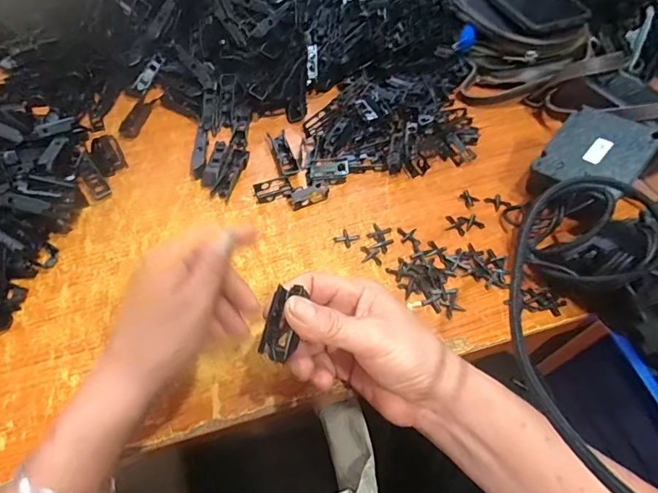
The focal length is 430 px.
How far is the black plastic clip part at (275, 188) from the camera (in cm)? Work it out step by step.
Edges: (254, 195), (291, 184)
True span ≈ 4.0 cm
Span in the image = √((291 − 254)² + (195 − 184)²) = 39 px
Depth = focal length × true span / span in the image = 430 × 4.0 / 39 = 44.1 cm
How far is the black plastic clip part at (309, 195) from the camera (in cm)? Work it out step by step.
Edges: (289, 202), (329, 188)
True span ≈ 4.2 cm
Span in the image = √((329 − 289)² + (202 − 188)²) = 42 px
Depth = focal length × true span / span in the image = 430 × 4.2 / 42 = 43.0 cm
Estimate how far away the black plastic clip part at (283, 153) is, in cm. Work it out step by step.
Edges: (276, 136), (291, 175)
True span ≈ 4.5 cm
Span in the image = √((291 − 276)² + (175 − 136)²) = 42 px
Depth = focal length × true span / span in the image = 430 × 4.5 / 42 = 46.1 cm
